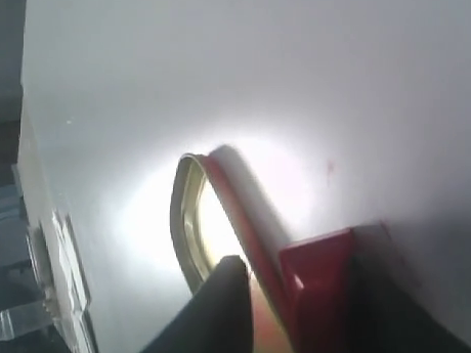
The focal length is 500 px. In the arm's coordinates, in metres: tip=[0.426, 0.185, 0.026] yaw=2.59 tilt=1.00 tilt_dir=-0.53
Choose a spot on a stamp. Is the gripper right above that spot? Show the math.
Stamp: at (320, 333)
Spot straight below the gripper: (338, 288)
Gap right in the image ≈ 0.016 m (as if seen from straight overhead; perspective puts the point's pixel left of the landing spot)
Gap up in the image ≈ 0.006 m (as if seen from straight overhead; perspective puts the point's pixel below the landing spot)
Image right, in the arm's axes = (cos(yaw), sin(yaw)) = (cos(2.59), sin(2.59)) = (-0.852, 0.524)
Image up, in the arm's axes = (-sin(yaw), cos(yaw)) = (-0.524, -0.852)
Move = gap right × image right + gap up × image up = 0.016 × (-0.852, 0.524) + 0.006 × (-0.524, -0.852) = (-0.017, 0.003) m
Goal = tip + move = (0.426, 0.185) + (-0.017, 0.003) = (0.409, 0.188) m
Distance to move = √((-0.017)² + 0.003²) = 0.017 m
Lined up (within 0.02 m)? 0.017 < 0.02, so yes
